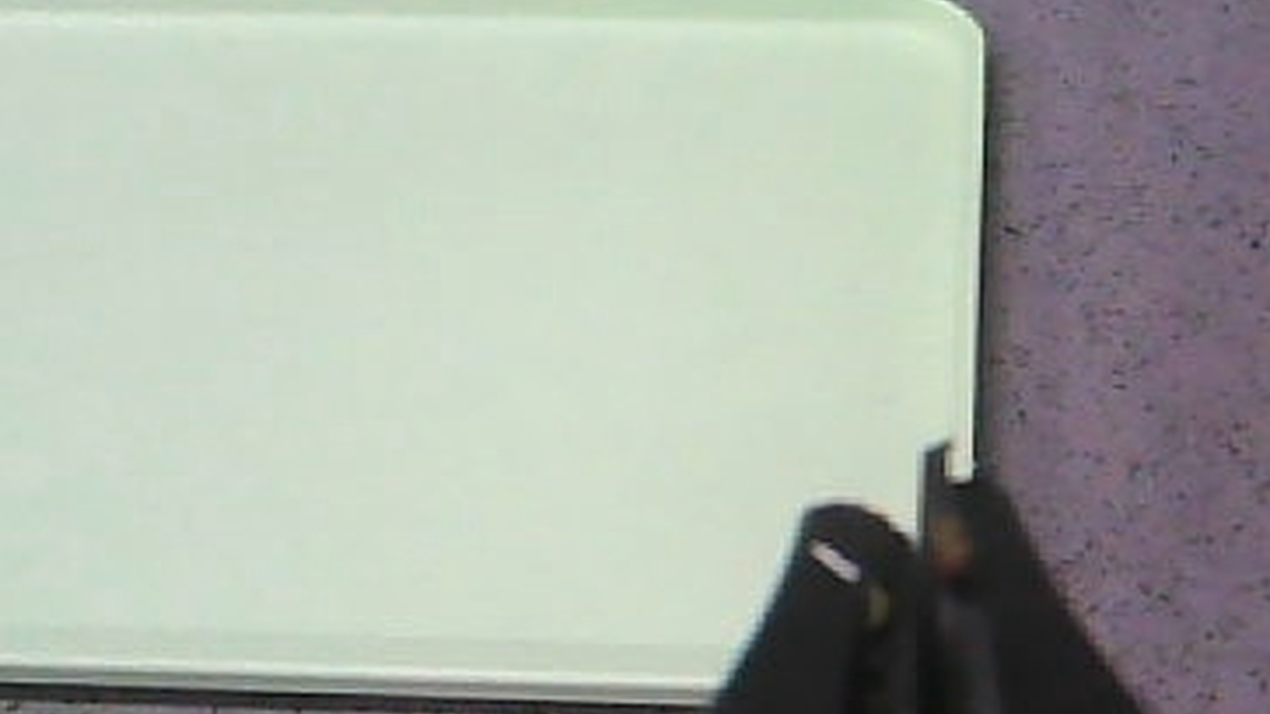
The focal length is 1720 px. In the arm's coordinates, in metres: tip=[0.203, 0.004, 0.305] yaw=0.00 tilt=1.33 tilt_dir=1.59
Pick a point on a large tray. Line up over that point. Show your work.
Large tray: pixel (369, 320)
Where the gripper would land: below the image
Gap right in the image ≈ -0.146 m
Gap up in the image ≈ 0.255 m
Image right, in the arm's axes = (cos(yaw), sin(yaw)) = (cos(0.00), sin(0.00)) = (1.000, 0.000)
Image up, in the arm's axes = (-sin(yaw), cos(yaw)) = (0.000, 1.000)
Move = gap right × image right + gap up × image up = -0.146 × (1.000, 0.000) + 0.255 × (0.000, 1.000) = (-0.146, 0.255) m
Goal = tip + move = (0.203, 0.004) + (-0.146, 0.255) = (0.057, 0.259) m
Distance to move = √((-0.146)² + 0.255²) = 0.294 m
Lined up to begin with (within 0.02 m)? 0.294 ≥ 0.02, so no
